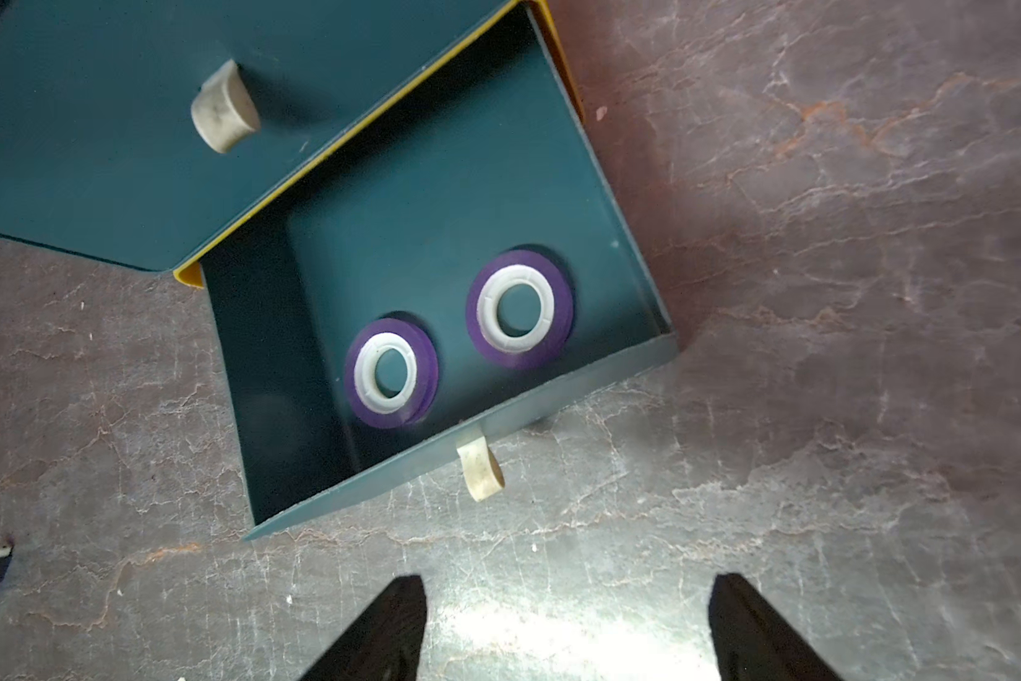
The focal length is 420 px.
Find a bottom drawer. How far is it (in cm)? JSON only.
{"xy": [471, 176], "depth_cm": 22.3}
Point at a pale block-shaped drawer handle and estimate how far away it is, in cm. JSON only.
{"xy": [224, 112], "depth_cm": 11.5}
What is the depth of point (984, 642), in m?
0.145
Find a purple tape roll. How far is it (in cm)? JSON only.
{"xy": [521, 267], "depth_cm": 20.4}
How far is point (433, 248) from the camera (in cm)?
22.8
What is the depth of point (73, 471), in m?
0.315
